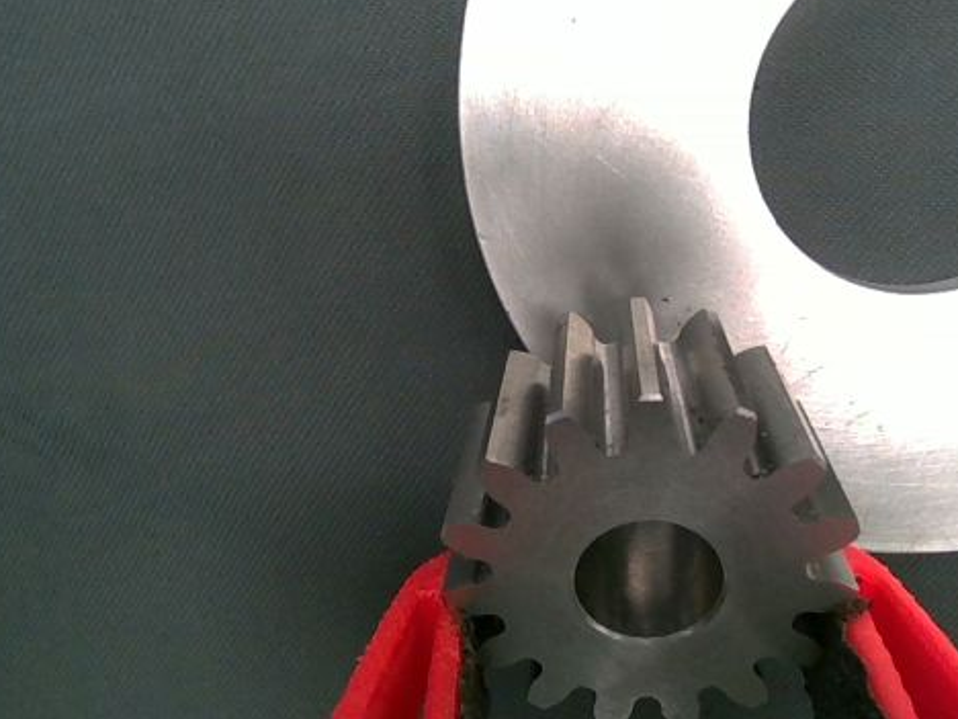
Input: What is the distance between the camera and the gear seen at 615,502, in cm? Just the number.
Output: 7.5
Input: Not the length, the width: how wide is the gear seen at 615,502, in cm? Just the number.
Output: 3.8
